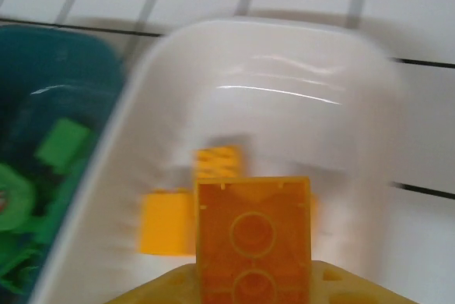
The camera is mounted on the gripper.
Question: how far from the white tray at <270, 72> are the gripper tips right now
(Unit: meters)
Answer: 0.166

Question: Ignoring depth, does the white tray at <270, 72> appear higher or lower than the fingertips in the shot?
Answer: Higher

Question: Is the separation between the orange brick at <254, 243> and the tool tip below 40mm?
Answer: Yes

